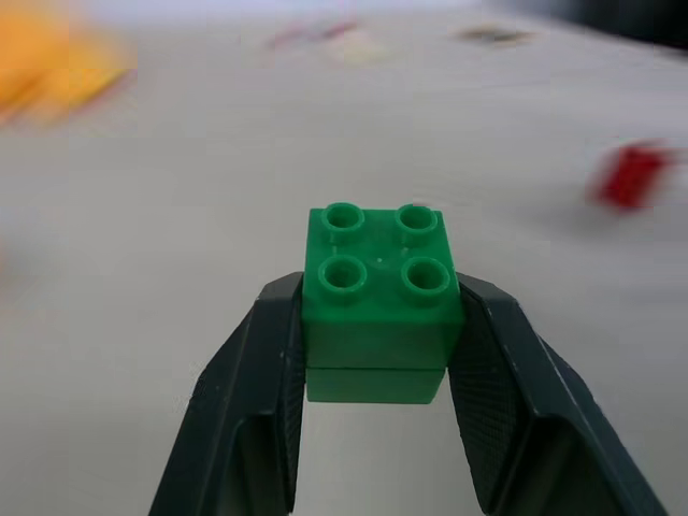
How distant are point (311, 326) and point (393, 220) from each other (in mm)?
30

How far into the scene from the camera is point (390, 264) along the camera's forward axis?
0.089m

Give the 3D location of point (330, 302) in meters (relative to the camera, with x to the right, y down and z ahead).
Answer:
(-0.003, 0.008, 0.082)

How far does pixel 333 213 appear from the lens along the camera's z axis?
0.314ft

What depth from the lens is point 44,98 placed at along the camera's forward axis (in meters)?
0.368

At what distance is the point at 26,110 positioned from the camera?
0.366 m

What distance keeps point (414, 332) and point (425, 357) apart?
0.033 feet

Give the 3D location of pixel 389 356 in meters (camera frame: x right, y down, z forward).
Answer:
(0.009, 0.020, 0.089)

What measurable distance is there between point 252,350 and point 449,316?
0.122 ft

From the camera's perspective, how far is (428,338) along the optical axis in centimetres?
8.4

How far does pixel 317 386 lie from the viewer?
3.87 inches

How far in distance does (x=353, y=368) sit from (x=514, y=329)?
3.7 cm

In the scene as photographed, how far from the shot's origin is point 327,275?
8.5 cm

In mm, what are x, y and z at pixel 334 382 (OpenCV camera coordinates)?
(-2, 28, 97)

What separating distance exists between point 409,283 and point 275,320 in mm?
26

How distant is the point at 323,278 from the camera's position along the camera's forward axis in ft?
0.268

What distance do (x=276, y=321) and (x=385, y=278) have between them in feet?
0.084

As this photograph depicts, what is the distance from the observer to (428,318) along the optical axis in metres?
0.080
